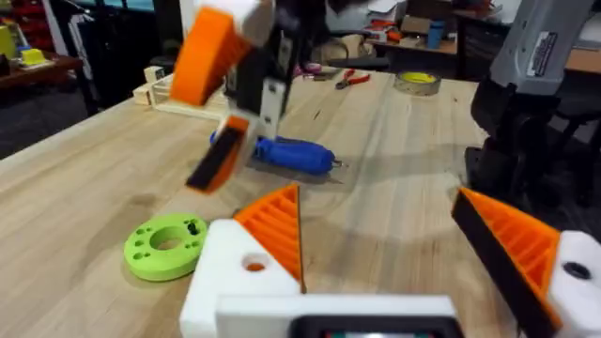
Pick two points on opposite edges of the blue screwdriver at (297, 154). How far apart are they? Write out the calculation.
Actual span ≈ 4.4 cm
Endpoints: (293, 169), (301, 140)
Span in pixels = sqrt((301 - 293)^2 + (169 - 140)^2) = 30 px
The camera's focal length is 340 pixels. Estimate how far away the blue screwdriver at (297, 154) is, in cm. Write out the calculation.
Depth = focal length * actual span / span in pixels = 340 * 4.4 / 30 = 49.9 cm
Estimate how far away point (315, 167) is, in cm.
48.8
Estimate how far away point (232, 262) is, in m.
0.133
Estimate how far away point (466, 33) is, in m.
1.408
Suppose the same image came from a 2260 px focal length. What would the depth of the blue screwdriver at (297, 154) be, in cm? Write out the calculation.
Depth = focal length * actual span / span in pixels = 2260 * 4.4 / 30 = 331.5 cm
